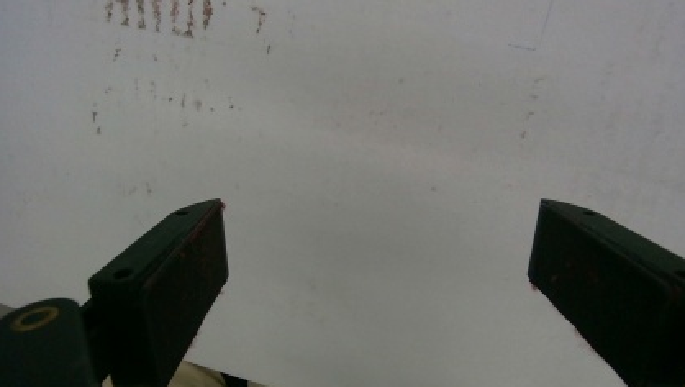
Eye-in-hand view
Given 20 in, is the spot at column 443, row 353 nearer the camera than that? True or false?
true
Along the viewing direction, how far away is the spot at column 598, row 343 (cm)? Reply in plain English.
The distance between the lens and the spot at column 598, row 343 is 7.5 cm.
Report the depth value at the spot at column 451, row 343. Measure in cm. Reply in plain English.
The depth of the spot at column 451, row 343 is 24.4 cm.
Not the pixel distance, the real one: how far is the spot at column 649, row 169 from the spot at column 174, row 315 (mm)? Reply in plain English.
Taking depth into account, the spot at column 649, row 169 and the spot at column 174, row 315 are 252 mm apart.
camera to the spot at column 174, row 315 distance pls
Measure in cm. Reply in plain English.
The spot at column 174, row 315 appears at a camera distance of 6.9 cm.
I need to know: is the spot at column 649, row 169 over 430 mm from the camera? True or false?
false
